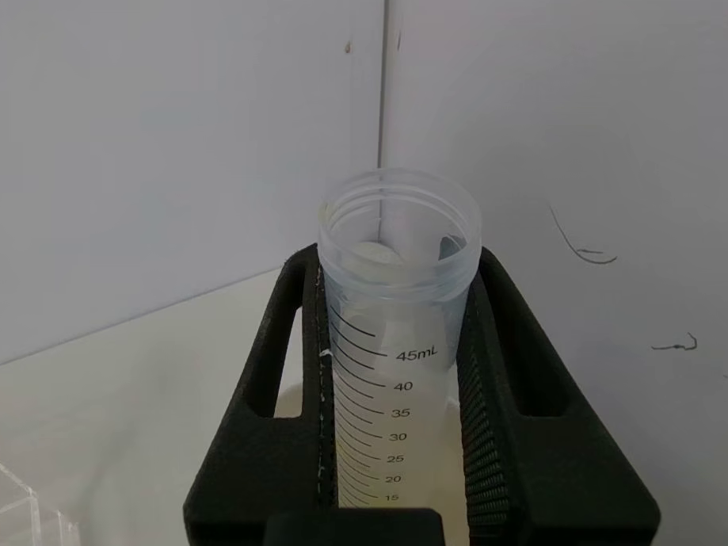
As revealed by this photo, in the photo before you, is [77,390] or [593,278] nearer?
[593,278]

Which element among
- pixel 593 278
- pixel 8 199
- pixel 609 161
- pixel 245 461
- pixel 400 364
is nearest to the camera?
pixel 245 461

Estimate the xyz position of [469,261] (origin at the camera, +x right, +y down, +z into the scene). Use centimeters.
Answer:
(2.1, -0.2, 10.7)

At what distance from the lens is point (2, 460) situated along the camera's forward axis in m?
0.225

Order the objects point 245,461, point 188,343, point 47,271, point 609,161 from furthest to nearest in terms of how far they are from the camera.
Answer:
1. point 188,343
2. point 47,271
3. point 609,161
4. point 245,461

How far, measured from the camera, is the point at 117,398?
248mm

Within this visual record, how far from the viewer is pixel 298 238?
0.301 m

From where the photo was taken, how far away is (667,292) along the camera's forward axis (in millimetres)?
155

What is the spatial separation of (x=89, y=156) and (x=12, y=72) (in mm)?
41

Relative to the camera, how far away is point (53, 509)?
0.691ft

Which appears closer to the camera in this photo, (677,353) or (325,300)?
(325,300)

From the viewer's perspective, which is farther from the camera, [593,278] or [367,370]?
[593,278]

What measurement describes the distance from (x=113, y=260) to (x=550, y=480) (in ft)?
0.770

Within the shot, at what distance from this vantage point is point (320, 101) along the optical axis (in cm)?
24.8

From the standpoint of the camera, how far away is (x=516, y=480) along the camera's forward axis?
73mm

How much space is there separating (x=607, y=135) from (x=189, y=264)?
8.19 inches

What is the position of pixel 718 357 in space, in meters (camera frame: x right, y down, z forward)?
(0.099, 0.024, 0.147)

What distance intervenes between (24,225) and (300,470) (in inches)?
7.98

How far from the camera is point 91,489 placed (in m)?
0.217

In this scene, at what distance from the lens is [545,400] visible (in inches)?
3.66

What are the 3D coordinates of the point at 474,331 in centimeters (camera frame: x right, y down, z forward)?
(2.2, 1.2, 10.4)

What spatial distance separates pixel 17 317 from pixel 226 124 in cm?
14.0
